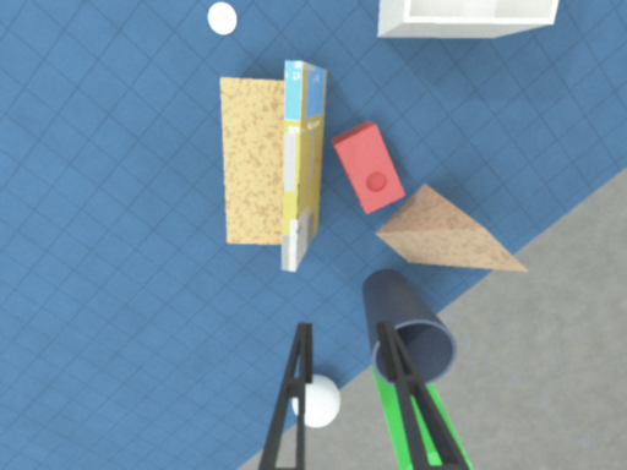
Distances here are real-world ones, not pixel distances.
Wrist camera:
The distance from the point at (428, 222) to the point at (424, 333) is 10.8 cm.
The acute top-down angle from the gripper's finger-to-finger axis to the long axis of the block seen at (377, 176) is 65 deg.
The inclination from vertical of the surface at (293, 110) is 76 deg.
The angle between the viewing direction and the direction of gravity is 22 deg.
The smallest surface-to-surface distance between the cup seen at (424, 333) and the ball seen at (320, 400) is 8.9 cm.
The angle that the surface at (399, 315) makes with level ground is 84 deg.
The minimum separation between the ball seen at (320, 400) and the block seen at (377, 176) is 19.5 cm.
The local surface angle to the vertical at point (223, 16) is 90 deg.
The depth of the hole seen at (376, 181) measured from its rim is 0.7 cm.
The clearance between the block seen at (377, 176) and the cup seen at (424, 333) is 7.3 cm.
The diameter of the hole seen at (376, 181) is 1.8 cm.
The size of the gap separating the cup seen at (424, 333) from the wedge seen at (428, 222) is 1.4 cm.
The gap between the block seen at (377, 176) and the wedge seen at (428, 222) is 2.0 cm.
